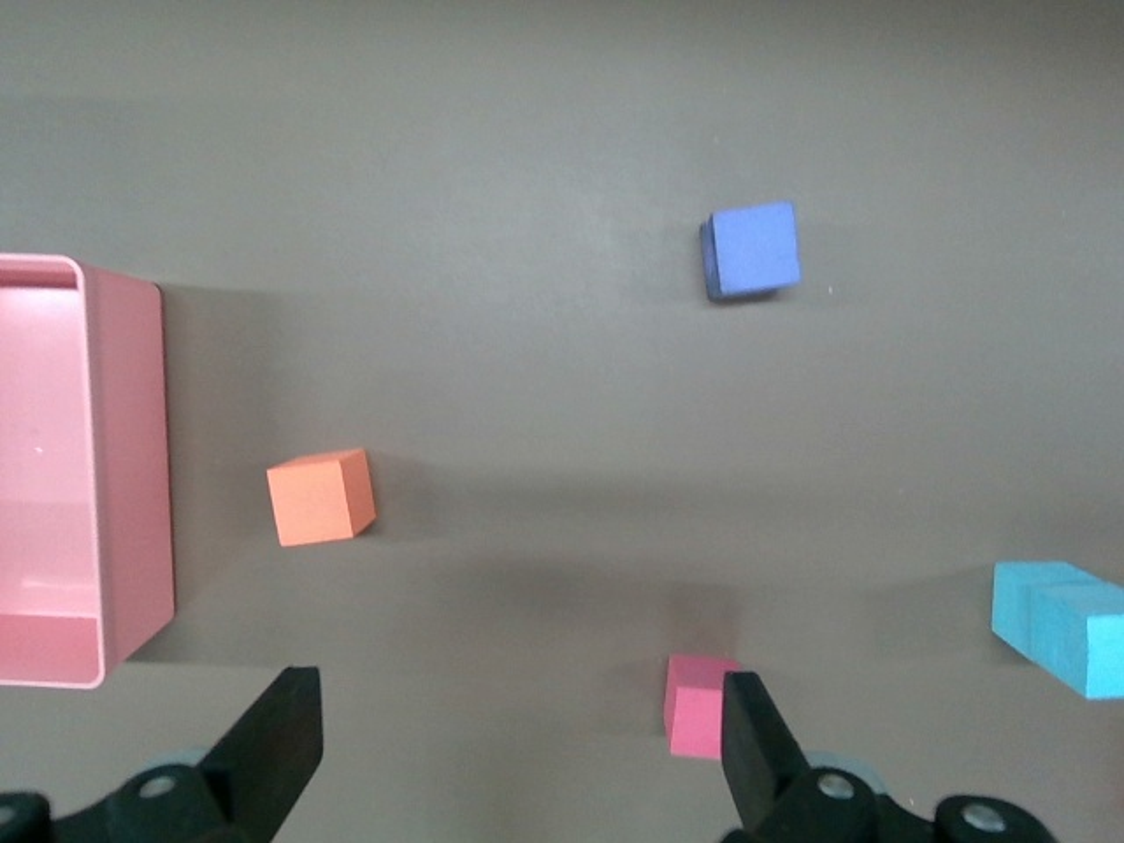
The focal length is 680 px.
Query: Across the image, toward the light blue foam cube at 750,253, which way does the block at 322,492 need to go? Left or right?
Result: right
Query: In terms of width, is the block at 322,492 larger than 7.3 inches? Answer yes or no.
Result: no
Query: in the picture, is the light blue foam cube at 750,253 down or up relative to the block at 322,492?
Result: up
